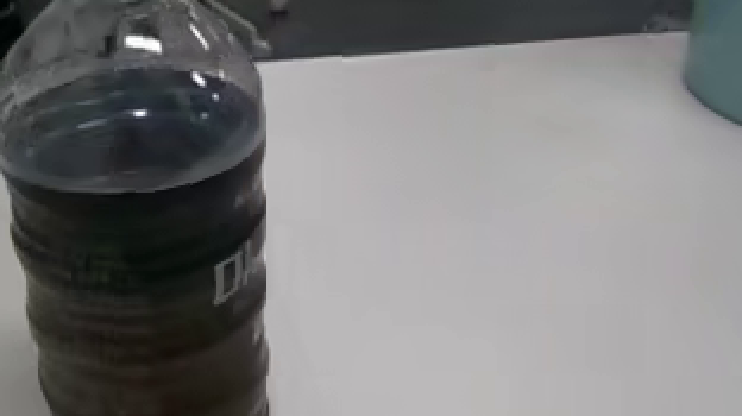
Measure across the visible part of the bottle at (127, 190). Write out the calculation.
Actual size ≈ 6.2 cm
Opposite edges: (9, 193), (261, 188)
Size in pixels = √((261 - 9)² + (193 - 188)²) = 252 px
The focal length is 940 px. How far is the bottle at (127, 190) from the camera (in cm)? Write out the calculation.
Depth = focal length · actual size / size in pixels = 940 · 6.2 / 252 = 23.1 cm
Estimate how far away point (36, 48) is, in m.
0.218
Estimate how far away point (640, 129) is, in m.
0.494
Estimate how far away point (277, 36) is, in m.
2.829
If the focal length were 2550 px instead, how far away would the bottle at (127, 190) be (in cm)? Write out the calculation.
Depth = focal length · actual size / size in pixels = 2550 · 6.2 / 252 = 62.7 cm
